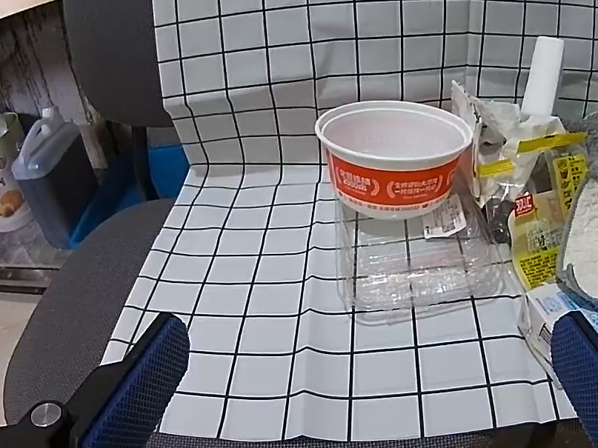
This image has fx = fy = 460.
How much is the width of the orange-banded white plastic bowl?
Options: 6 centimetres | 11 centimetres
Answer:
11 centimetres
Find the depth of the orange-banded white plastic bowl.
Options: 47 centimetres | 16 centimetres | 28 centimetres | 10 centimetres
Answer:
47 centimetres
